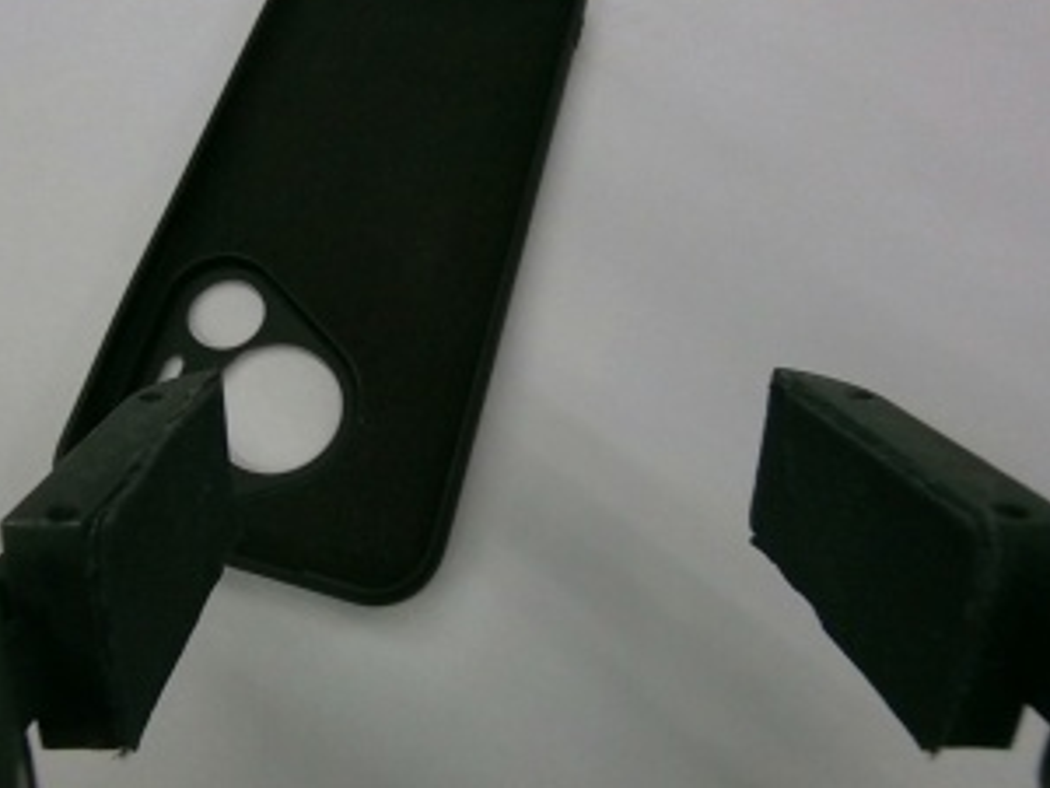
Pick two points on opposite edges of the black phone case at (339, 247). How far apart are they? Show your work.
True span ≈ 8.2 cm
Endpoints: (170, 204), (509, 292)
Span in the image = √((509 − 170)² + (292 − 204)²) = 350 px
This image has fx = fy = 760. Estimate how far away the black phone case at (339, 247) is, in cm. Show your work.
Distance = focal length × true span ÷ span in the image = 760 × 8.2 ÷ 350 = 17.8 cm
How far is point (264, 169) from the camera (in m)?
0.185
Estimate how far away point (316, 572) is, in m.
0.152
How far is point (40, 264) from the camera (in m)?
0.180
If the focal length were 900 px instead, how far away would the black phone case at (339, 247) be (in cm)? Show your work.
Distance = focal length × true span ÷ span in the image = 900 × 8.2 ÷ 350 = 21.1 cm
